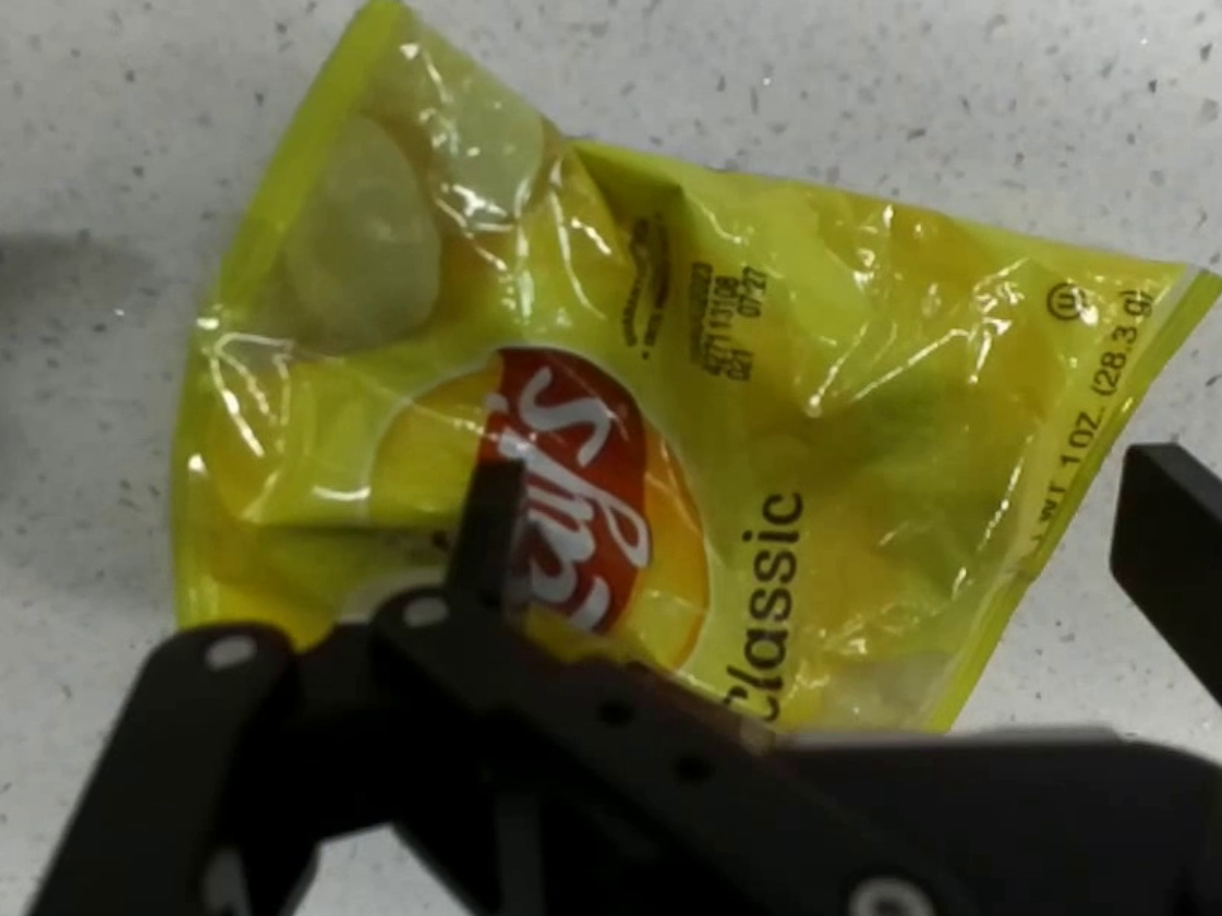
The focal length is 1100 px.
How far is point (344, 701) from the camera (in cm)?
10.7
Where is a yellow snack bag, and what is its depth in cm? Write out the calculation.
Location: (805, 378)
Edges: (216, 287), (1041, 562)
Apparent size = sqrt((1041 - 216)^2 + (562 - 287)^2) = 870 px
True size: about 14.6 cm
Distance = focal length * true size / apparent size = 1100 * 14.6 / 870 = 18.5 cm
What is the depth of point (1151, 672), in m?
0.235
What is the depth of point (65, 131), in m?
0.192
